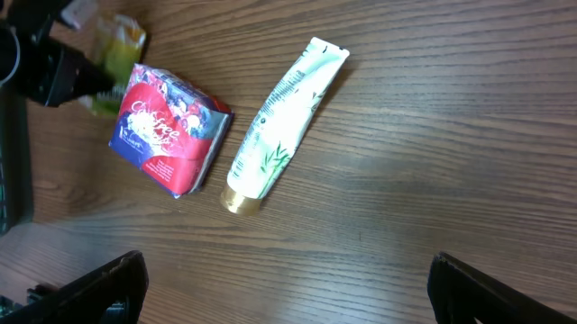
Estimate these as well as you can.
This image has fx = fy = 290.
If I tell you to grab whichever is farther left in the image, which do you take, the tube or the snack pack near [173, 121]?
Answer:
the snack pack
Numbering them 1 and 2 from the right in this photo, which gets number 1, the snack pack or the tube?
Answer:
the tube
